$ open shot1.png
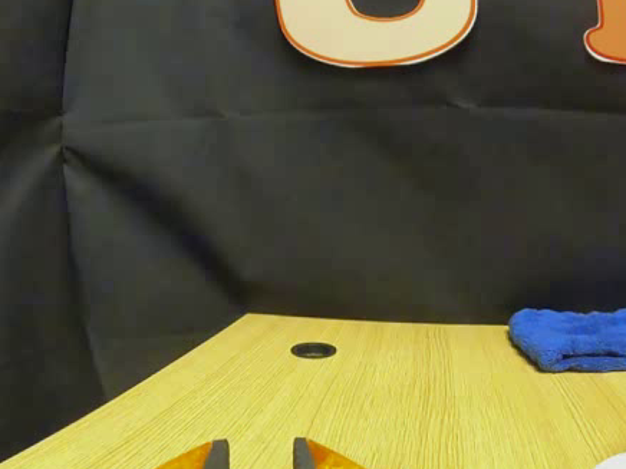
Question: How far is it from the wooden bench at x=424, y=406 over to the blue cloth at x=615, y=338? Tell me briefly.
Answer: ~270 mm

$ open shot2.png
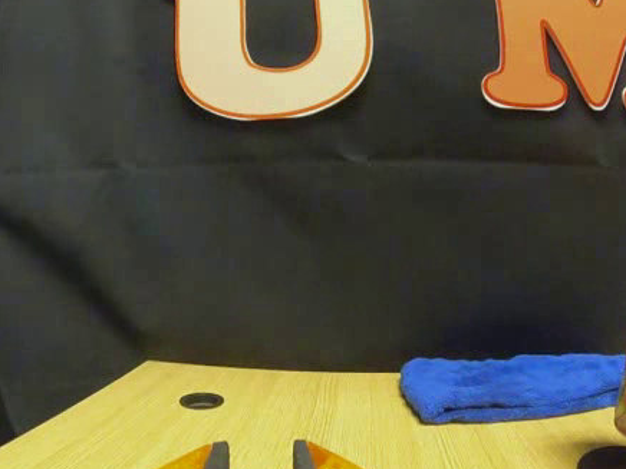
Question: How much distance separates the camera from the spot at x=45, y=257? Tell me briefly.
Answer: About 606 mm from the camera.

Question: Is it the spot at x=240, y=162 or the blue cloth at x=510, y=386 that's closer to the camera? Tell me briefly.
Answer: The blue cloth at x=510, y=386, I think.

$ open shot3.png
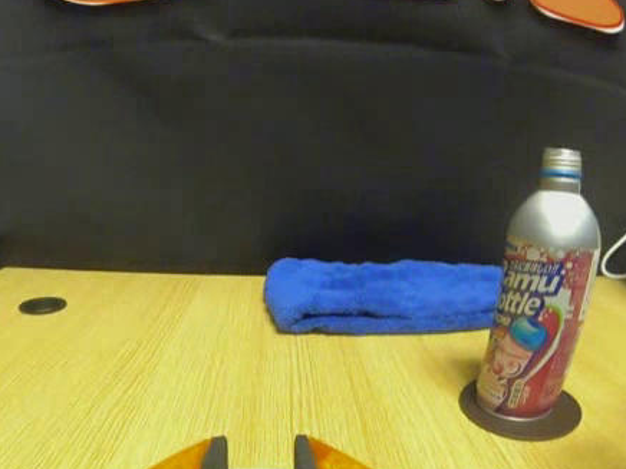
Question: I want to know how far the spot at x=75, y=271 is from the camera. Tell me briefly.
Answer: Approximately 567 mm.

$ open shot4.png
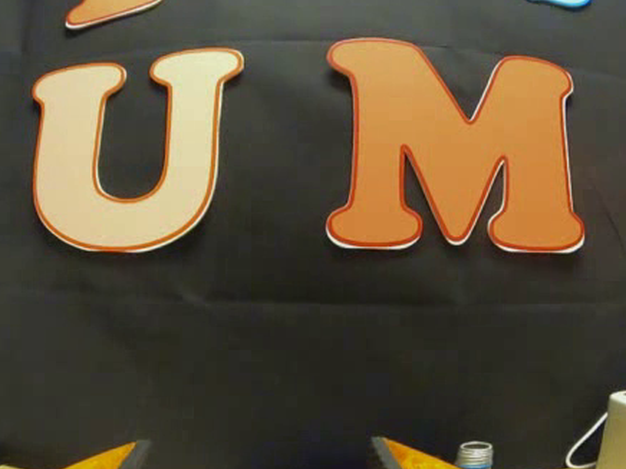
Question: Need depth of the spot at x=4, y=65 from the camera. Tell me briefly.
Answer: Approximately 585 mm.

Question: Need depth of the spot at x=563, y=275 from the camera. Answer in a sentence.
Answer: The depth is 578 mm.

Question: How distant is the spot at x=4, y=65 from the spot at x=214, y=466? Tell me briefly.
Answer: About 780 mm.

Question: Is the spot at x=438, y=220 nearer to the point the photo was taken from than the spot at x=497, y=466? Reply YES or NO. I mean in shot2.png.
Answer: NO

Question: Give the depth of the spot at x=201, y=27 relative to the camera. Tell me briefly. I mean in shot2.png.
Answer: About 589 mm.

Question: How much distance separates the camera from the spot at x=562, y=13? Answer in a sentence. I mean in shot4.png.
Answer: The spot at x=562, y=13 sits about 645 mm away.

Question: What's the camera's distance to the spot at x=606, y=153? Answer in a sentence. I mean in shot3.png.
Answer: The spot at x=606, y=153 sits about 544 mm away.

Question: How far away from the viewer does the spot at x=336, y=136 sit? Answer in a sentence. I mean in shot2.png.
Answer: I'd estimate 587 mm.

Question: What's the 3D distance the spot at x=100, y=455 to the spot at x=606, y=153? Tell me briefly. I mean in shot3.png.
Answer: Around 690 mm, point to point.

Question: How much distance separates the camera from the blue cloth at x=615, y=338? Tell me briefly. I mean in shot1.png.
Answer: Maybe 452 mm.

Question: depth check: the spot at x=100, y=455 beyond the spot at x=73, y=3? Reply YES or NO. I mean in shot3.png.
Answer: NO

